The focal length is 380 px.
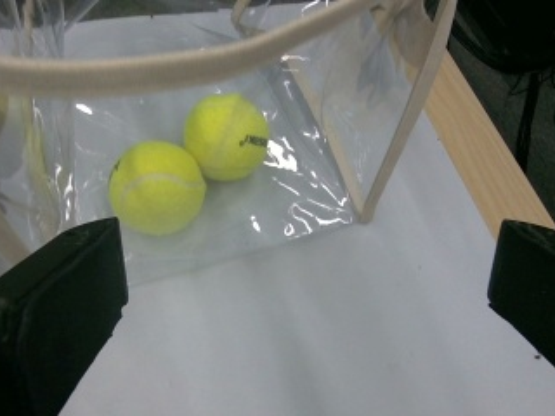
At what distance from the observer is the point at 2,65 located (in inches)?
3.28

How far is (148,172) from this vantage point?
246 mm

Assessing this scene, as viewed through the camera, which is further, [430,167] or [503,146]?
[503,146]

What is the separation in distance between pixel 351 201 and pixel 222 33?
212mm

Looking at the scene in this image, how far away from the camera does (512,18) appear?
1.307 metres

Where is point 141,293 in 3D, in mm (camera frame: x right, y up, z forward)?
(-99, -63, 274)

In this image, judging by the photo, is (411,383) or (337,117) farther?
(337,117)

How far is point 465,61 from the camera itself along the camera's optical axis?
140.9cm

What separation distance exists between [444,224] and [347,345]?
14.6 centimetres

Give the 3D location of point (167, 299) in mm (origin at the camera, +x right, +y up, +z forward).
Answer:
(-81, -67, 276)

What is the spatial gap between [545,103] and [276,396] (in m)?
1.578

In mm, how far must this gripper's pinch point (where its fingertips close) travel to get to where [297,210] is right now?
211

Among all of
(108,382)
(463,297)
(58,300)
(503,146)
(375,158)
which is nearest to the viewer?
(58,300)

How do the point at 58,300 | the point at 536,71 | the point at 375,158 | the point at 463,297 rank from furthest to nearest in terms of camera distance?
the point at 536,71 > the point at 375,158 > the point at 463,297 > the point at 58,300

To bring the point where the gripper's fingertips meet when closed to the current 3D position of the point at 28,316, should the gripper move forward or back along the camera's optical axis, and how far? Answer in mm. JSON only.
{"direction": "back", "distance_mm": 57}

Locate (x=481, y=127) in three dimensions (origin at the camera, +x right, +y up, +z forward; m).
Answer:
(0.231, 0.091, 0.426)

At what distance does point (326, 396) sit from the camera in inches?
10.60

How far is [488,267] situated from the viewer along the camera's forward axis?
335 millimetres

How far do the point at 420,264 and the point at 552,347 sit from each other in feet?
0.849

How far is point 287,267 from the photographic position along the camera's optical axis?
302 millimetres

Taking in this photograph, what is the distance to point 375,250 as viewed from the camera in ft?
1.055

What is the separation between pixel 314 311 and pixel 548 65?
5.287ft

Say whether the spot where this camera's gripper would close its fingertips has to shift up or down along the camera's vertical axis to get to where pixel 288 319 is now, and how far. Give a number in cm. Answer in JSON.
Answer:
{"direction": "down", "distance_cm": 7.8}

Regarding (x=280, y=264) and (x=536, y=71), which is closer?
(x=280, y=264)

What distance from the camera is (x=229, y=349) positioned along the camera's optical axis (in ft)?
0.885

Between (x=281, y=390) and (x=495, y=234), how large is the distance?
0.821ft

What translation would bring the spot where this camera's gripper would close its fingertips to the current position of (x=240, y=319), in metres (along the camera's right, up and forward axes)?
(-0.036, -0.076, 0.167)
